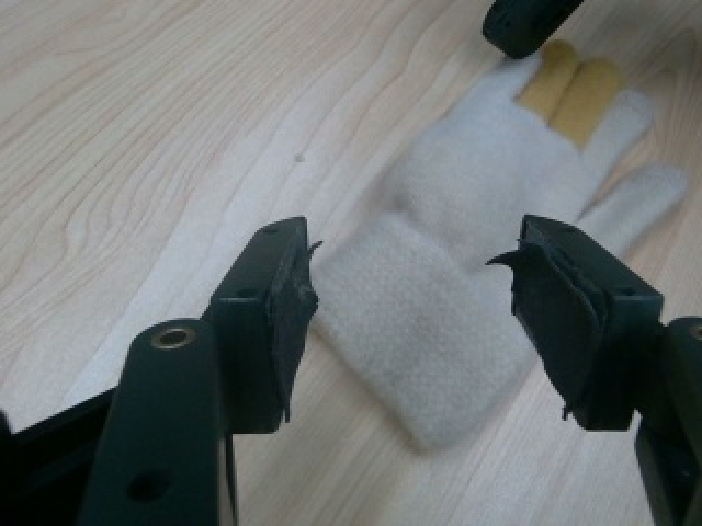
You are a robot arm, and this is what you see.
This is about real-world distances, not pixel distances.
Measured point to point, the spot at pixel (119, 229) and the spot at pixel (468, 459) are 15.4cm apart.
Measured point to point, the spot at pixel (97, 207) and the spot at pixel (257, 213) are 6.2cm apart.
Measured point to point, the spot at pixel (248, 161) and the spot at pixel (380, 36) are 9.9cm apart.
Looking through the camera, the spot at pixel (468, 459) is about 15.8cm away.
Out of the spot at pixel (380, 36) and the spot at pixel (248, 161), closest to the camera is the spot at pixel (248, 161).
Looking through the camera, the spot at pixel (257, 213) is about 19.3cm away.
